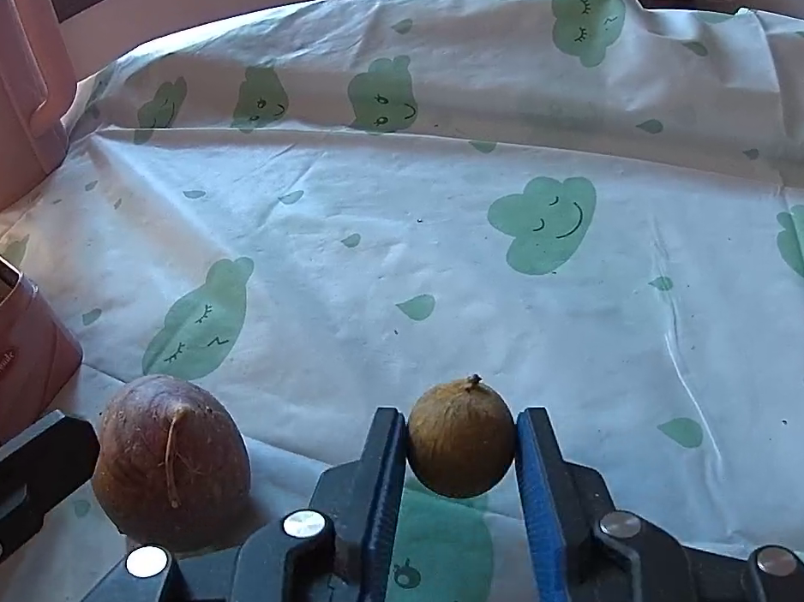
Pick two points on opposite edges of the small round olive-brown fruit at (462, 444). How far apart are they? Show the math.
True span ≈ 2.7 cm
Edges: (445, 382), (477, 496)
Span in the image = √((477 - 445)² + (496 - 382)²) = 118 px
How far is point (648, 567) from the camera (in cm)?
6.6
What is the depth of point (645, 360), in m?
0.16
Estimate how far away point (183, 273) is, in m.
0.22
